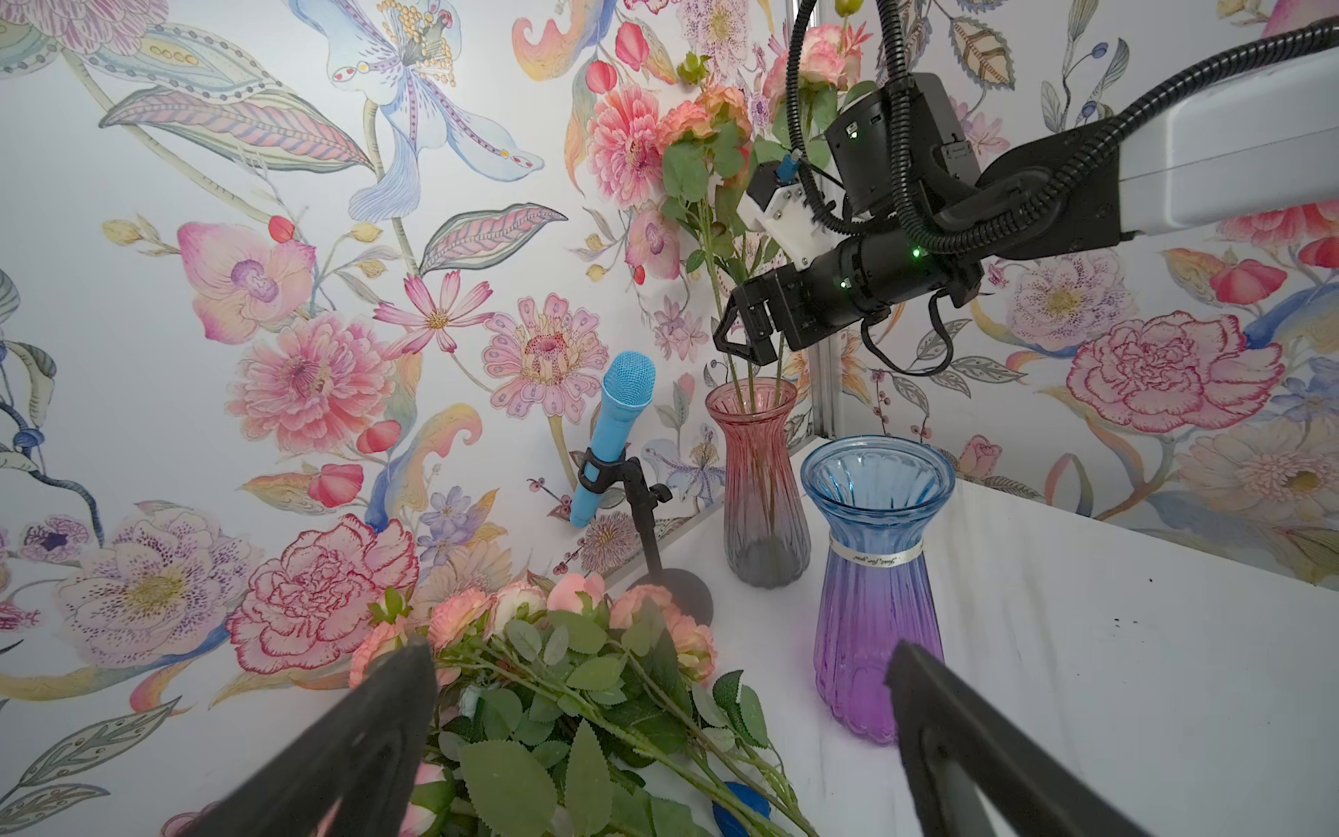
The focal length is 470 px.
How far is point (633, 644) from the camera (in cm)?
42.4
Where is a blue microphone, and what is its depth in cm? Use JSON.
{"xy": [630, 379], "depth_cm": 41.5}
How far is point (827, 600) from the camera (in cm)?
38.3
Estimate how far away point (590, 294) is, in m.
0.56
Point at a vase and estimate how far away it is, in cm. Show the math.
Position in the image: (876, 480)
Endpoints: (878, 436), (878, 742)
Span in pixels = 742 - 436 = 306 px
Actual span ≈ 22.8 cm
Distance = focal length · actual span / span in pixels = 470 · 22.8 / 306 = 35.0 cm
